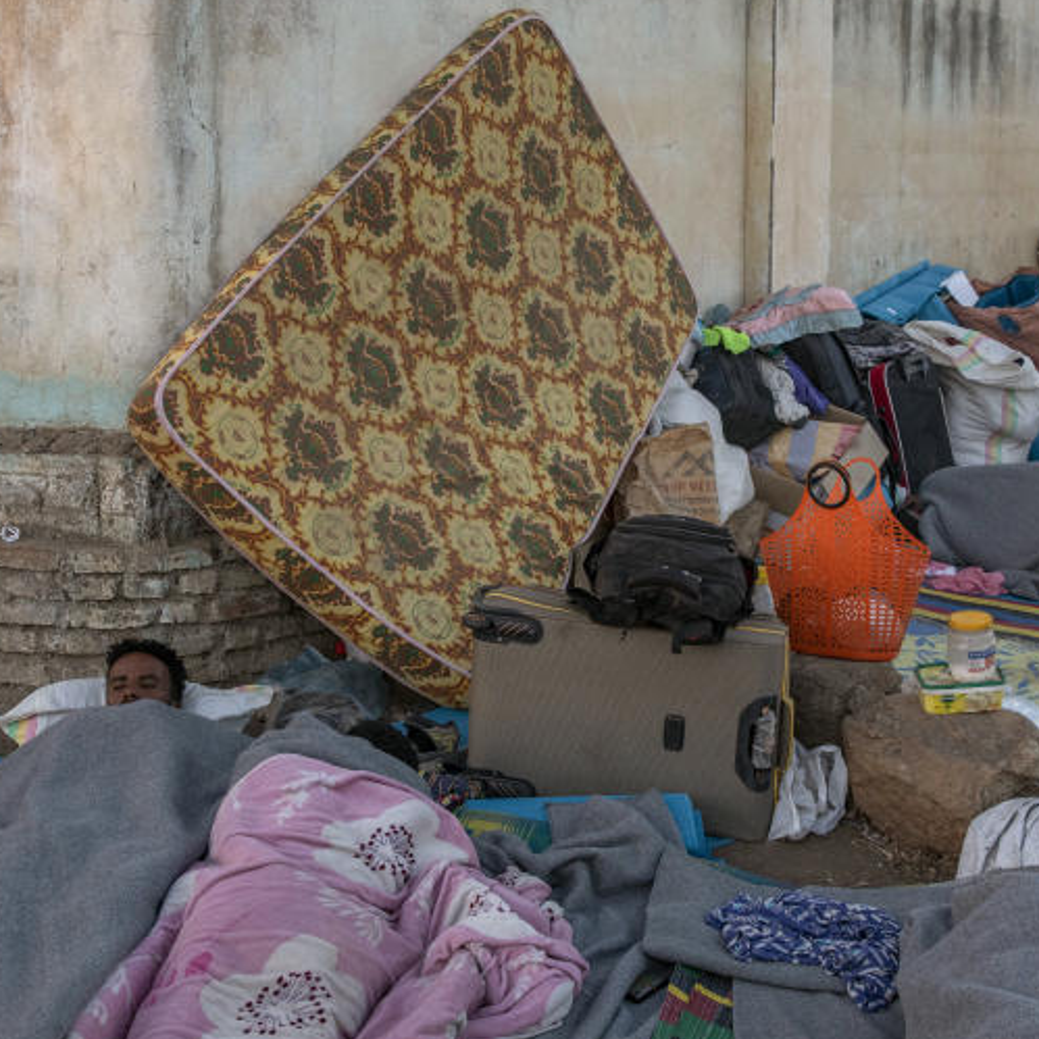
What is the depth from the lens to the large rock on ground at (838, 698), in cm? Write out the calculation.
Edges: (790, 689), (900, 689)
True size parallel to the image plane: about 30.0 cm
Size in pixels = 900 - 790 = 110 px
Focal length: about 1460 px
Distance from the camera = focal length * true size / size in pixels = 1460 * 30.0 / 110 = 398.2 cm
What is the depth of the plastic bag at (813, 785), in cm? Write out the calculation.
Edges: (822, 744), (802, 840)
True size parallel to the image plane: about 24.8 cm
Size in pixels = sqrt((822 - 802)^2 + (840 - 744)^2) = 98 px
Distance from the camera = focal length * true size / size in pixels = 1460 * 24.8 / 98 = 369.5 cm
